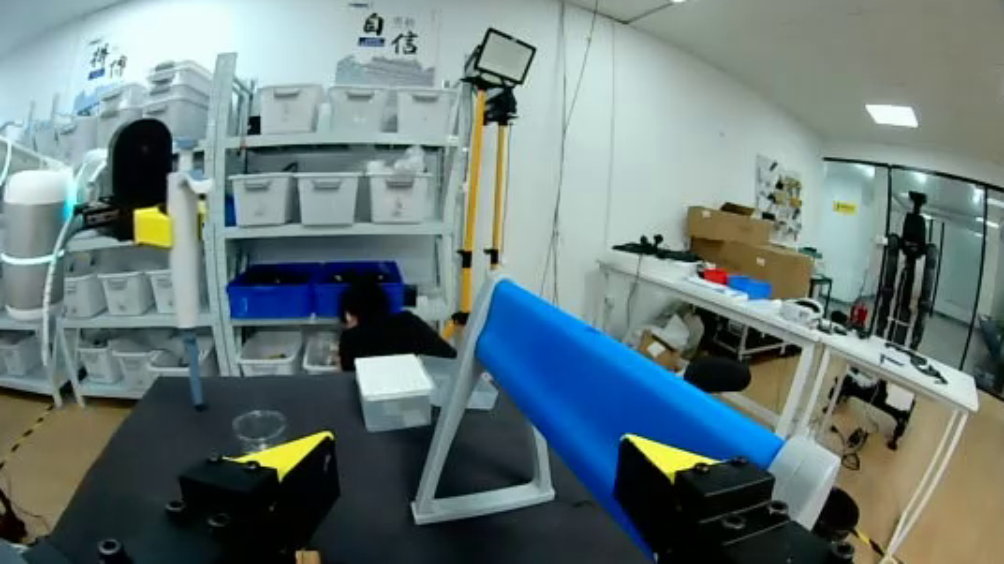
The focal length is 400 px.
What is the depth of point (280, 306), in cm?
162.9
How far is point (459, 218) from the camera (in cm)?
184.9
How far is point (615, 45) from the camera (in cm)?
243.2
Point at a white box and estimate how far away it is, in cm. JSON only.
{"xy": [394, 383], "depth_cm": 56.8}
